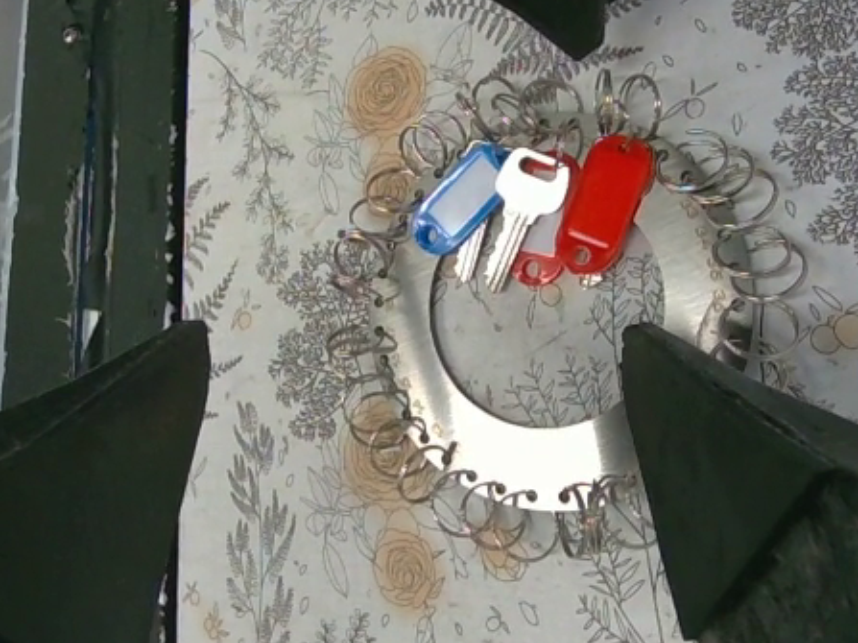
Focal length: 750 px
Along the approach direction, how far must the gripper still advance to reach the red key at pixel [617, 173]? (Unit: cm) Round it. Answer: 10
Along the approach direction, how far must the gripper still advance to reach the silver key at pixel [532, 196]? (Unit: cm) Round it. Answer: 11
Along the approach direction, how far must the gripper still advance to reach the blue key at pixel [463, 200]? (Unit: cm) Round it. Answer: 11
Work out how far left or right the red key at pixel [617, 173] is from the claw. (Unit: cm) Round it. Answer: right by 7
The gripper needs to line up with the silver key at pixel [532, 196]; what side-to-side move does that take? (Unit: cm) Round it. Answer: right by 4
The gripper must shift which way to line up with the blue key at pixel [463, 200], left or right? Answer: right
